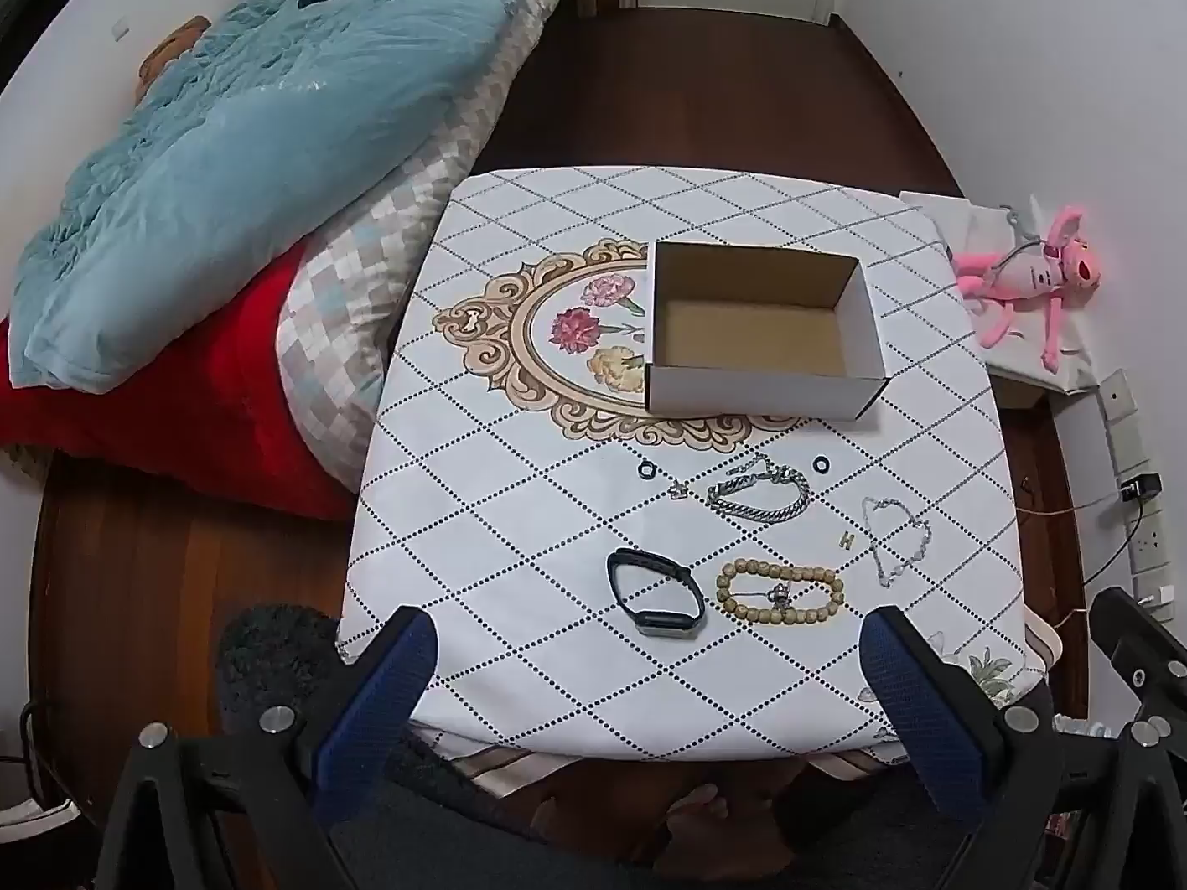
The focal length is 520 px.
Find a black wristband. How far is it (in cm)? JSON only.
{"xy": [652, 622], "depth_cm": 33.2}
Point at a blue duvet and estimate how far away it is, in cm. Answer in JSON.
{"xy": [289, 107], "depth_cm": 34.8}
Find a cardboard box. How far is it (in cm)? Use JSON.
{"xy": [755, 330], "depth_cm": 43.4}
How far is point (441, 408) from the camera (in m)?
0.407
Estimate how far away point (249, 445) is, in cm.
48.1
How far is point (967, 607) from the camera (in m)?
0.350
